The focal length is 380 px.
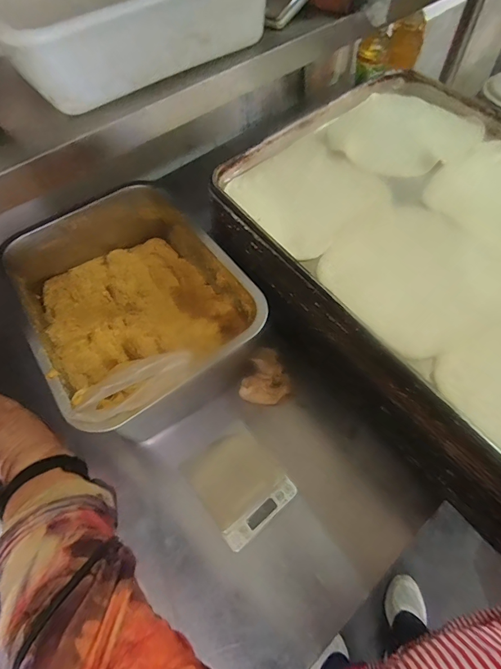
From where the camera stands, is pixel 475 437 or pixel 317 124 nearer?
pixel 475 437

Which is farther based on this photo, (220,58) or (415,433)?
(220,58)

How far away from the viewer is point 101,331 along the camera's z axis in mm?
510

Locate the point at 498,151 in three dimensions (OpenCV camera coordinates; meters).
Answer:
(0.354, -0.262, 0.529)

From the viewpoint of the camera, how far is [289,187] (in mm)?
542

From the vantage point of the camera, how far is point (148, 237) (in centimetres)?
66.7

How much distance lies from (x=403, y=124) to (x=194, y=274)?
39.9 centimetres

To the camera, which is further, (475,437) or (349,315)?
(349,315)

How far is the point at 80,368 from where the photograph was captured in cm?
49.9

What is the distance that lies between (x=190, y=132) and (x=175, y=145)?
4.2 cm

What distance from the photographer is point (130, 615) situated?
244 millimetres

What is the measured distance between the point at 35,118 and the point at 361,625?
52.67 inches

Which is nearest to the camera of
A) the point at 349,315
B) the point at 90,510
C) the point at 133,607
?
the point at 133,607

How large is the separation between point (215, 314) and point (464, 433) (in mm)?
343

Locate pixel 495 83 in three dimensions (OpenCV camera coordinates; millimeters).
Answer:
(872, -895, 1300)

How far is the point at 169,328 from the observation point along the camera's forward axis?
514mm

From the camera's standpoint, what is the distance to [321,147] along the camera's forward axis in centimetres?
56.8

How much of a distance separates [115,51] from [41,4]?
222 millimetres

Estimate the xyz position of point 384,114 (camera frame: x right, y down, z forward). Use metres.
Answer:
(0.210, -0.349, 0.580)

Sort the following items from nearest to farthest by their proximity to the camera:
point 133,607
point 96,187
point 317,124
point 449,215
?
point 133,607 < point 449,215 < point 317,124 < point 96,187

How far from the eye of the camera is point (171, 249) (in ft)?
2.154

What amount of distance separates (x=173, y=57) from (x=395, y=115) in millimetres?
351

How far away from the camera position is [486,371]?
16.09 inches
